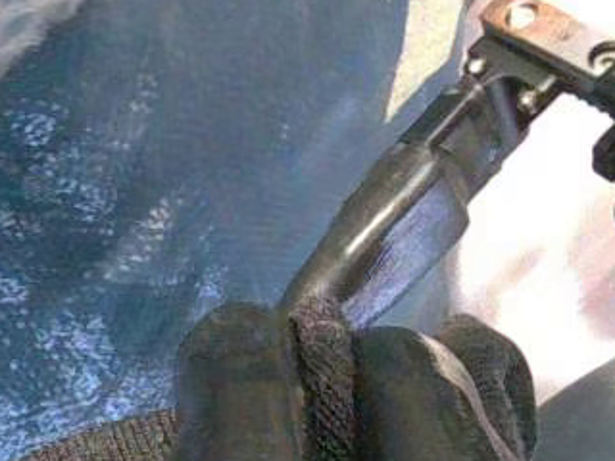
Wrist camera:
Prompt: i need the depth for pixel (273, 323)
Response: approx. 8.5 cm

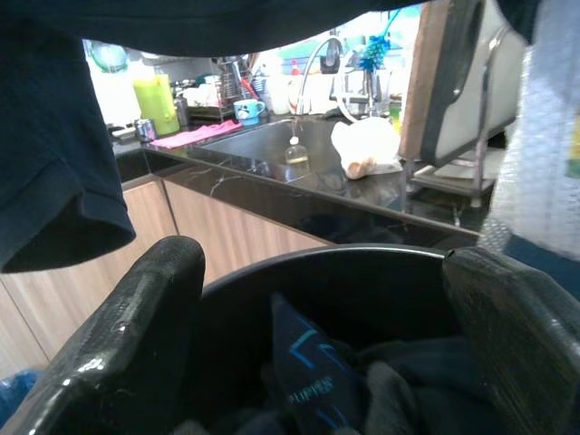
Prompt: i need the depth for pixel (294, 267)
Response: approx. 35.2 cm

